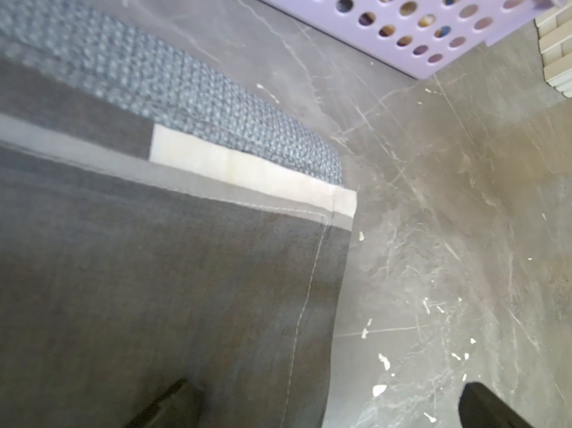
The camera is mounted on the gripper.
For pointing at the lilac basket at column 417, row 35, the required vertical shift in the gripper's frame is up.
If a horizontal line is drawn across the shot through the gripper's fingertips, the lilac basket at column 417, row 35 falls above it.
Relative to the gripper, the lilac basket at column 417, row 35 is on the right.
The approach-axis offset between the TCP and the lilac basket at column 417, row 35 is 0.129 meters.
